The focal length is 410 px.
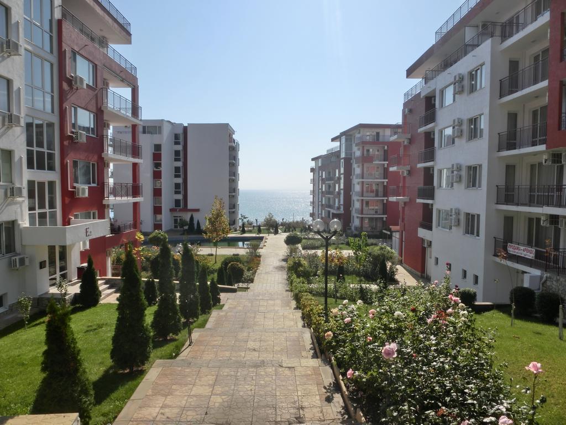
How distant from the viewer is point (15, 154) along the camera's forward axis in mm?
14922

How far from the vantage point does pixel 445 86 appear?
22.8m

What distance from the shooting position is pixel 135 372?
9.20 metres

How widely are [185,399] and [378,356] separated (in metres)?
3.37

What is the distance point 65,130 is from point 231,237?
98.6ft

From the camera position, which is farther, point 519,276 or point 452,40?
point 452,40

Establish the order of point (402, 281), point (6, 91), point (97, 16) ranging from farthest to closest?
1. point (402, 281)
2. point (97, 16)
3. point (6, 91)

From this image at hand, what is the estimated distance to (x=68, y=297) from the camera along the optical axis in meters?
16.5

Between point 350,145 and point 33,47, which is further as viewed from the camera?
point 350,145

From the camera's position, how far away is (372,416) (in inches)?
243

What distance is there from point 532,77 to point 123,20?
21.3m

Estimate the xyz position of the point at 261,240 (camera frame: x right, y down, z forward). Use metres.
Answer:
(-2.35, 3.08, 45.62)

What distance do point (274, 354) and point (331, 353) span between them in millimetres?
2009

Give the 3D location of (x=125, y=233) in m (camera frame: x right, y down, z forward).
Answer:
(-8.89, 1.17, 23.38)

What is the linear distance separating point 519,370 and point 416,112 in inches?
882

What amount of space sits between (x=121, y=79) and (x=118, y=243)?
9.44m

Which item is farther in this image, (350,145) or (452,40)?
(350,145)

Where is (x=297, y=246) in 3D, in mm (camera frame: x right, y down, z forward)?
(1265, 2935, 35719)

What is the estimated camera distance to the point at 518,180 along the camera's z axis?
59.2 feet

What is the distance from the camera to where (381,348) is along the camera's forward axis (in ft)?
20.9

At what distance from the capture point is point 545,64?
15789 mm

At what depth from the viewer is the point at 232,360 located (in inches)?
368

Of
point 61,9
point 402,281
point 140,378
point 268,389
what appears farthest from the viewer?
point 402,281
